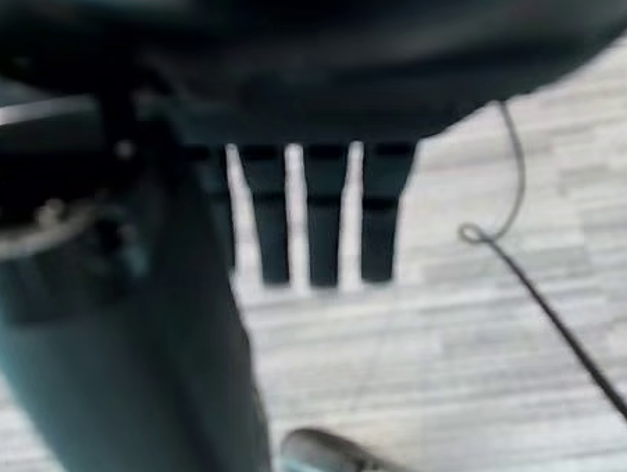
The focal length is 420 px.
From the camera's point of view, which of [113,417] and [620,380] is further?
[620,380]

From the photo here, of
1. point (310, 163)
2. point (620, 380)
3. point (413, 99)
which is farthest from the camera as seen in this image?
point (620, 380)

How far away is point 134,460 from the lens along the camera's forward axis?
8.2 centimetres

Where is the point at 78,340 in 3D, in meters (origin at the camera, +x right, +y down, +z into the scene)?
(-0.035, 0.016, 0.064)

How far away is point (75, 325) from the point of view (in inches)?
2.45

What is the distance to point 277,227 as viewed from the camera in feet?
0.493

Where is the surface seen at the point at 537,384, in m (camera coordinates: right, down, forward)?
(0.317, 0.210, 0.599)

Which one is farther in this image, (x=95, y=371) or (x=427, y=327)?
(x=427, y=327)

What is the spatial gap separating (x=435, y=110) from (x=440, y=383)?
62.0 centimetres

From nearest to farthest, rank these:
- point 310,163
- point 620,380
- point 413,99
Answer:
point 413,99
point 310,163
point 620,380

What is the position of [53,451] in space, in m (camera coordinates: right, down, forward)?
(-0.049, 0.041, 0.081)

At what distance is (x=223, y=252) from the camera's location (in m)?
0.084

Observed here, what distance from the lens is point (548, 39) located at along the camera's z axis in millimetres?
53

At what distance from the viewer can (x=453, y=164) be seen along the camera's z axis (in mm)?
711

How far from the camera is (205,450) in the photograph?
3.47 inches

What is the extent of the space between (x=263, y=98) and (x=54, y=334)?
4.6cm

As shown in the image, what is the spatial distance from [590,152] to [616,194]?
8.0cm

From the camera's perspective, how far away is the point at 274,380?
2.105 feet

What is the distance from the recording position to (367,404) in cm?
61.8

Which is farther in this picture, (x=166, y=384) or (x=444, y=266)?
(x=444, y=266)

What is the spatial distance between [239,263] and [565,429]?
53.2 cm

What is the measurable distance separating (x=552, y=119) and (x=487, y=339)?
0.394 meters
